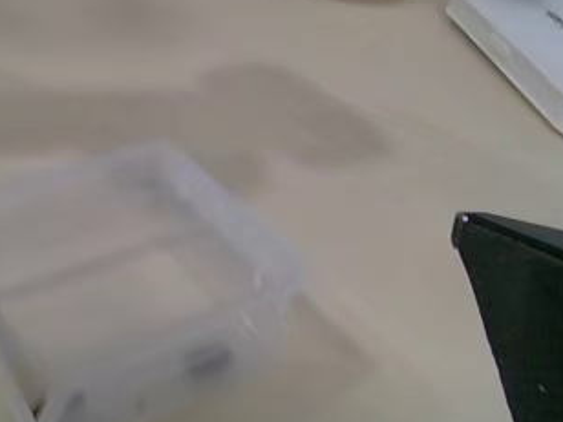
depth of the surface at (516, 391)
a: 1.9 inches b: 3.7 inches
b
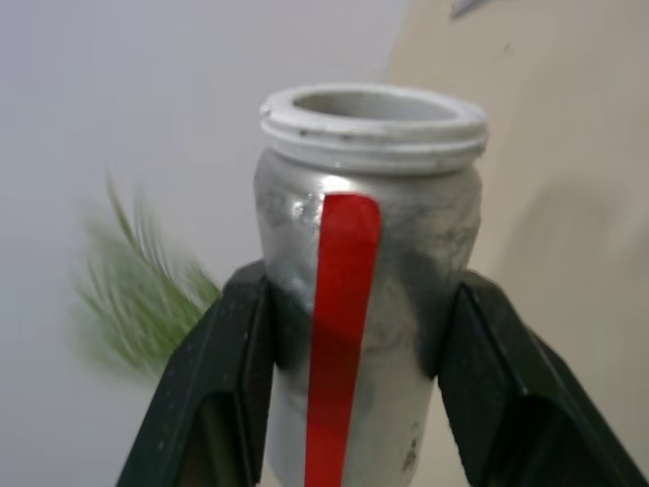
depth of the surface at (243, 272)
a: 3.2 inches b: 0.7 inches c: 1.2 inches d: 2.0 inches
a
